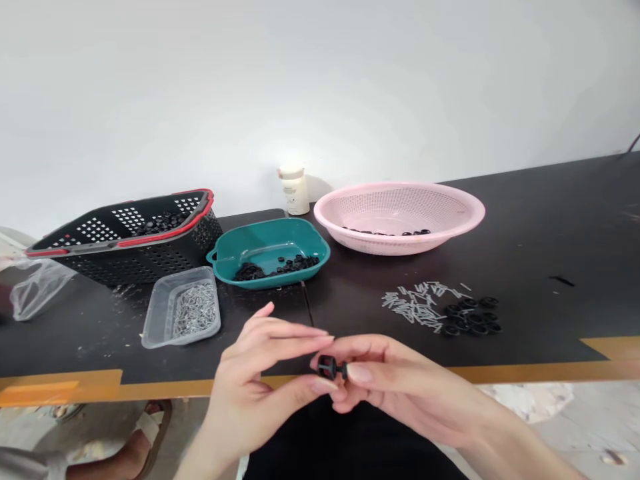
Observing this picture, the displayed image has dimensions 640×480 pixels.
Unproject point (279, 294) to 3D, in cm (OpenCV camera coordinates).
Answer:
(-7.7, 13.9, 40.3)

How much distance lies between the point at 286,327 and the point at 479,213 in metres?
0.415

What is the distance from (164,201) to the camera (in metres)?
0.472

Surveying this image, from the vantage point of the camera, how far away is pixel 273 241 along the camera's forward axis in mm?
482

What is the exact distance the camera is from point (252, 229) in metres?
0.478

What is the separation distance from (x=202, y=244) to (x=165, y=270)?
115mm

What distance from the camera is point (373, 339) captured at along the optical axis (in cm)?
19.9

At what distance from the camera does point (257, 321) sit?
0.568ft

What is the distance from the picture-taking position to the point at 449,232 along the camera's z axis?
382 mm

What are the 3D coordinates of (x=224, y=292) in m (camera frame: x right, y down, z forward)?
(-0.189, 0.139, 0.393)

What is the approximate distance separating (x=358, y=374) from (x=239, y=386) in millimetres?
81

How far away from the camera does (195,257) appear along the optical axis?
0.384 m

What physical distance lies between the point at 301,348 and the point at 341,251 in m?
0.369

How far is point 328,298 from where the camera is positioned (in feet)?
1.645

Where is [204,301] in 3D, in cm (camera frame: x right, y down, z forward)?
(-21.5, 15.5, 36.4)

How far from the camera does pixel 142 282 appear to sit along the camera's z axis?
0.412 m

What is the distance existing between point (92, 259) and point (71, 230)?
0.534ft
